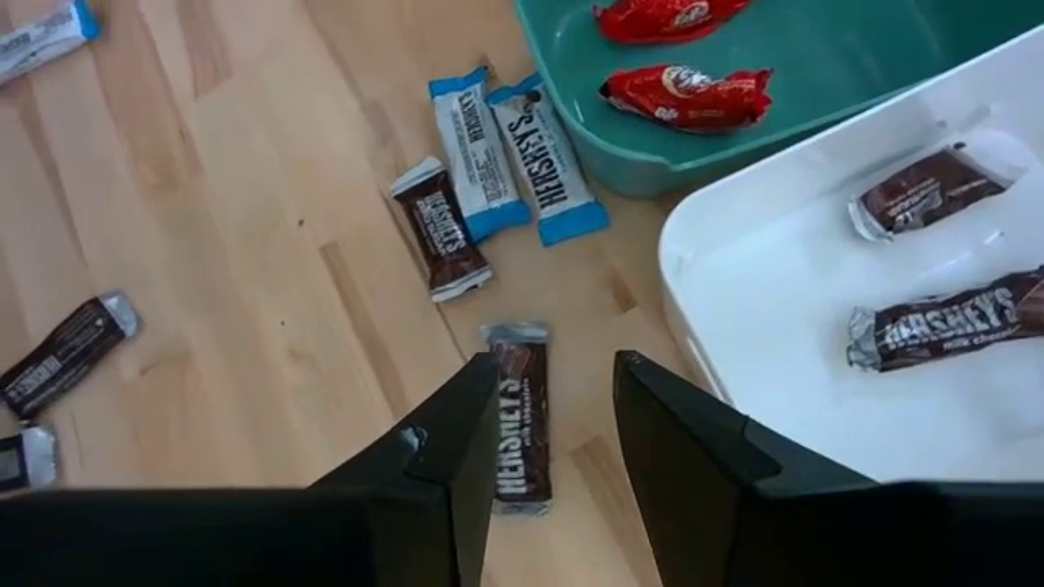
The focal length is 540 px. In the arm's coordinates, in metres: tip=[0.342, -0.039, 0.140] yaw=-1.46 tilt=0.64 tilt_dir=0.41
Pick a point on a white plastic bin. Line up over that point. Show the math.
White plastic bin: pixel (770, 268)
Where the gripper would land: (610, 406)
Gap right in the image ≈ 0.075 m
Gap up in the image ≈ 0.062 m
Image right, in the arm's axes = (cos(yaw), sin(yaw)) = (cos(-1.46), sin(-1.46)) = (0.111, -0.994)
Image up, in the arm's axes = (-sin(yaw), cos(yaw)) = (0.994, 0.111)
Move = gap right × image right + gap up × image up = 0.075 × (0.111, -0.994) + 0.062 × (0.994, 0.111) = (0.070, -0.068) m
Target = tip + move = (0.342, -0.039) + (0.070, -0.068) = (0.412, -0.107) m
Distance to move = √(0.070² + (-0.068)²) = 0.098 m
Lined up before the move (within 0.02 m)? 0.098 ≥ 0.02, so no
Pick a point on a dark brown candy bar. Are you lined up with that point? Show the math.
Dark brown candy bar: pixel (940, 326)
Where the gripper would land: (610, 406)
Gap right in the image ≈ 0.134 m
Gap up in the image ≈ 0.030 m
Image right, in the arm's axes = (cos(yaw), sin(yaw)) = (cos(-1.46), sin(-1.46)) = (0.111, -0.994)
Image up, in the arm's axes = (-sin(yaw), cos(yaw)) = (0.994, 0.111)
Move = gap right × image right + gap up × image up = 0.134 × (0.111, -0.994) + 0.030 × (0.994, 0.111) = (0.045, -0.130) m
Target = tip + move = (0.342, -0.039) + (0.045, -0.130) = (0.387, -0.169) m
Distance to move = √(0.045² + (-0.130)²) = 0.138 m
Lined up (within 0.02 m)? 0.138 ≥ 0.02, so no
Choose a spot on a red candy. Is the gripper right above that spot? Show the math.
Red candy: pixel (702, 105)
Where the gripper would land: (610, 406)
Gap right in the image ≈ 0.048 m
Gap up in the image ≈ 0.134 m
Image right, in the arm's axes = (cos(yaw), sin(yaw)) = (cos(-1.46), sin(-1.46)) = (0.111, -0.994)
Image up, in the arm's axes = (-sin(yaw), cos(yaw)) = (0.994, 0.111)
Move = gap right × image right + gap up × image up = 0.048 × (0.111, -0.994) + 0.134 × (0.994, 0.111) = (0.139, -0.033) m
Target = tip + move = (0.342, -0.039) + (0.139, -0.033) = (0.481, -0.072) m
Distance to move = √(0.139² + (-0.033)²) = 0.143 m
Lined up (within 0.02 m)? 0.143 ≥ 0.02, so no
